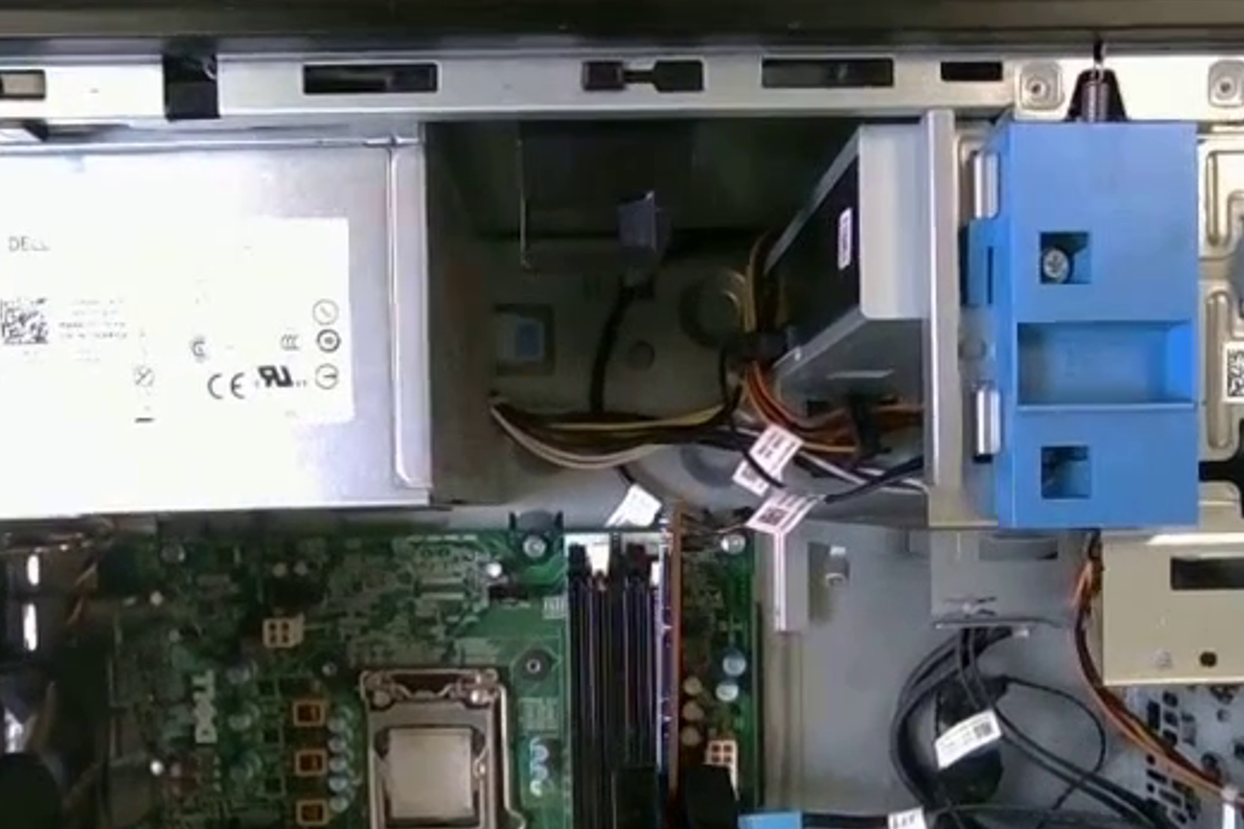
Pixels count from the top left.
Q1. Roughly how long would you say the drive clip at column 1078, row 316 is?
A1. approximately 0.081 m

Q2. quick check: the motherboard at column 237, row 677 or the power supply at column 120, row 316 closer to cam?
A2. the power supply

Q3. will need to grip the drive clip at column 1078, row 316, how wide is it
A3. approximately 0.046 m

